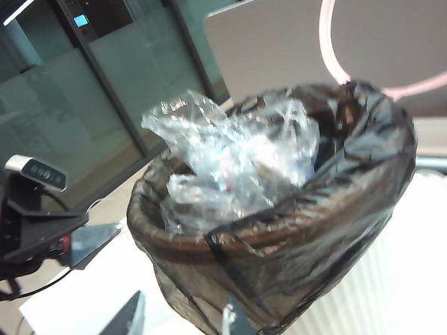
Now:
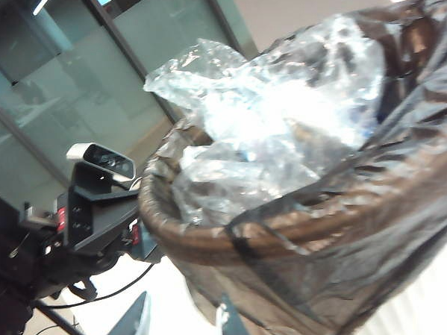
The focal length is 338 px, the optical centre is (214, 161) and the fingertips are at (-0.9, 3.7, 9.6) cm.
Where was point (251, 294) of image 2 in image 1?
[219, 289]
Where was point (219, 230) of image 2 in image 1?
[200, 238]
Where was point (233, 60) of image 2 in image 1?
[216, 113]
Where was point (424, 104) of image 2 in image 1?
[344, 162]
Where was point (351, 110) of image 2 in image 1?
[297, 160]
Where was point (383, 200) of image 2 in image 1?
[313, 221]
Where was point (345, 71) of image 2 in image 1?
[294, 136]
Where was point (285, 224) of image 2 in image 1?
[248, 234]
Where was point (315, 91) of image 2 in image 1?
[274, 145]
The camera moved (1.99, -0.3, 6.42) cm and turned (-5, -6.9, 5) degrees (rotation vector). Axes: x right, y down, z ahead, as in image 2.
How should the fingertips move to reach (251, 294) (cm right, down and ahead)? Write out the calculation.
In image 1: (219, 289)
Lens distortion: small
Corrected for the turn = (219, 289) rotated by (5, 6.9, -5) degrees = (269, 255)
Disparity in y = 255 - 294 = -39 px
Pixels from centre = 255 - 161 = 94 px
Depth = (focal length · move down - pixels from centre · move ahead) / disparity = (338 · (-0.3) - 94 · 6.42) / (-39) = (-101.4 - 603.48) / (-39) = -704.88 / (-39) = 18.1 cm
Right of the camera = (x - centre x) · depth / focal length = (251 - 214) · 18.1 / 338 = 2.0 cm
Down from the camera = (y - centre y) · depth / focal length = (294 - 161) · 18.1 / 338 = 7.1 cm
From the fingertips = (right, down, depth) - fingertips = (2.0, 7.1, 18.1) - (-0.9, 3.7, 9.6) = (2.9, 3.4, 8.5) cm
Would closing now pinch that exact spot? no
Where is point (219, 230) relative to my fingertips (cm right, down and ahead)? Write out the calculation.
In image 1: (200, 238)
Lens distortion: small
Corrected for the turn = (200, 238) rotated by (5, 6.9, -5) degrees = (246, 207)
Disparity in x = 246 - 219 = 27 px
Pixels from centre = 246 - 214 = 32 px
Depth = (focal length · move right - pixels from centre · move ahead) / disparity = (338 · 1.99 - 32 · 6.42) / 27 = (672.62 - 205.44) / 27 = 467.18 / 27 = 17.3 cm
Right of the camera = (x - centre x) · depth / focal length = (219 - 214) · 17.3 / 338 = 0.3 cm
Down from the camera = (y - centre y) · depth / focal length = (230 - 161) · 17.3 / 338 = 3.5 cm
From the fingertips = (right, down, depth) - fingertips = (0.3, 3.5, 17.3) - (-0.9, 3.7, 9.6) = (1.2, -0.2, 7.7) cm
Would closing now pinch that exact spot? no
